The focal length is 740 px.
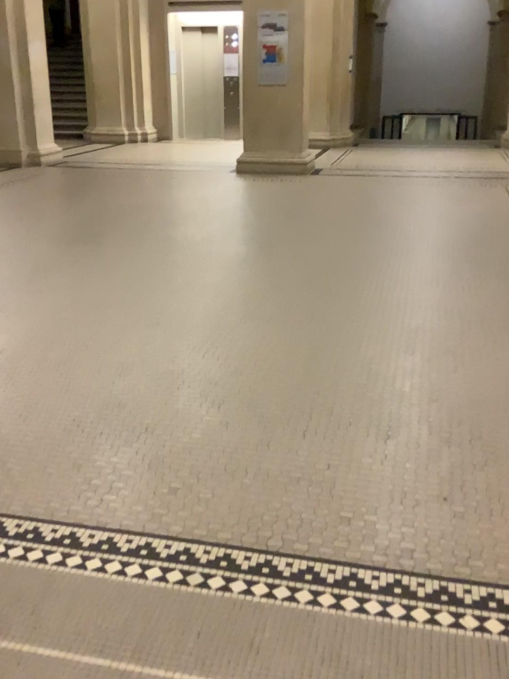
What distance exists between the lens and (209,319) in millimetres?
4221

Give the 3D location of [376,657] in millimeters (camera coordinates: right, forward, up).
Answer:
(301, 1865, -780)

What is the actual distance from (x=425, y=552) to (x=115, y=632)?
929 millimetres

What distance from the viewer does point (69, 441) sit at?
290 cm

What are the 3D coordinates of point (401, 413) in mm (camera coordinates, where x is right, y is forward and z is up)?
(616, 3121, -309)

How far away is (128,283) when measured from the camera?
484 centimetres

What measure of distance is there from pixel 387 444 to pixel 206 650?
4.03ft

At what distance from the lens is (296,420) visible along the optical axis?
3056mm

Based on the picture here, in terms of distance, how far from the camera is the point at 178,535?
7.65 feet

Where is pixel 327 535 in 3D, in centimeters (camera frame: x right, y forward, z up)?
(23, 233, -61)

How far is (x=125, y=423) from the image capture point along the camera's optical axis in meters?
3.03

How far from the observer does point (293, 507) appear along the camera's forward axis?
8.11ft

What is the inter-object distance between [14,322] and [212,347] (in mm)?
1191

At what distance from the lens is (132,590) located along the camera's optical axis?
6.87ft

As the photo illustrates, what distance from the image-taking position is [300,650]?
6.18 ft
